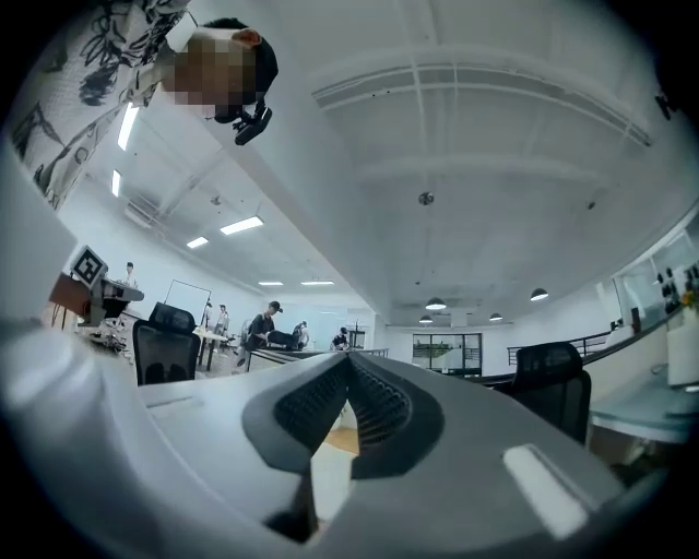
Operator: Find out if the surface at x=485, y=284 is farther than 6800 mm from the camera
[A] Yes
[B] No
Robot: B
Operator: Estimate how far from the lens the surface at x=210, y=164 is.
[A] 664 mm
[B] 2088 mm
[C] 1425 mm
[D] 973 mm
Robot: B
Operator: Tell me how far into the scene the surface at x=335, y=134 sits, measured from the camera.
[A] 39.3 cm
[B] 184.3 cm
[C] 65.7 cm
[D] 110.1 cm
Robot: B
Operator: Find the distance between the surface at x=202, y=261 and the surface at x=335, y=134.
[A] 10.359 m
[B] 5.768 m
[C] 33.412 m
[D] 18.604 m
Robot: B
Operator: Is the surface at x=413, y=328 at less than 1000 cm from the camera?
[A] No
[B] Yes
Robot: B
